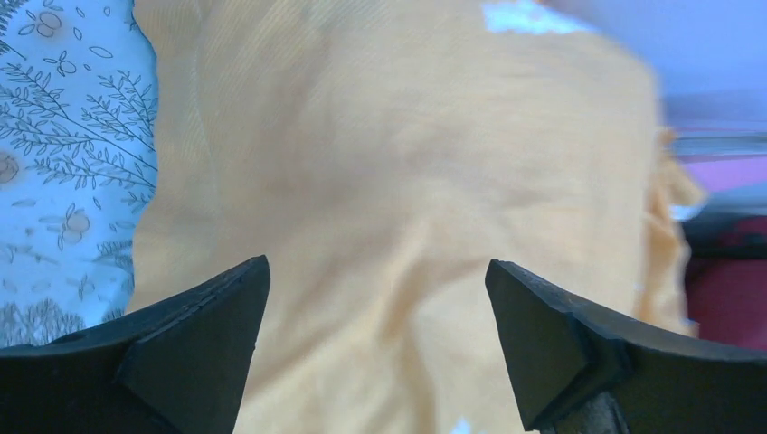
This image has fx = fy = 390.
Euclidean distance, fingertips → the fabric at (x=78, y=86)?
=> 20.0 cm
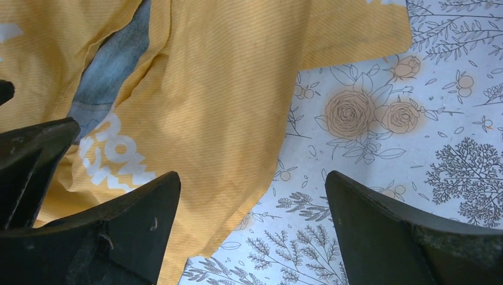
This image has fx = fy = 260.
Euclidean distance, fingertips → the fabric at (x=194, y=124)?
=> 9.2 cm
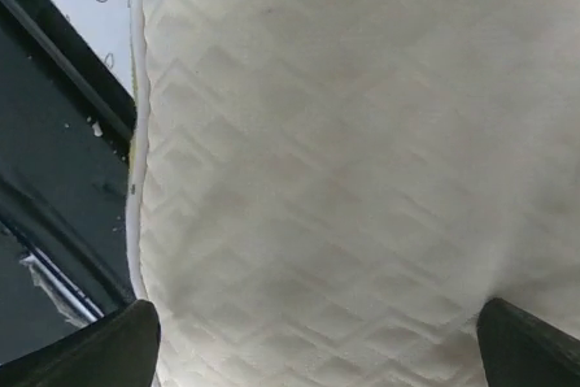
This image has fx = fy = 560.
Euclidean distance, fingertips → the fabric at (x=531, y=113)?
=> 7.2 cm
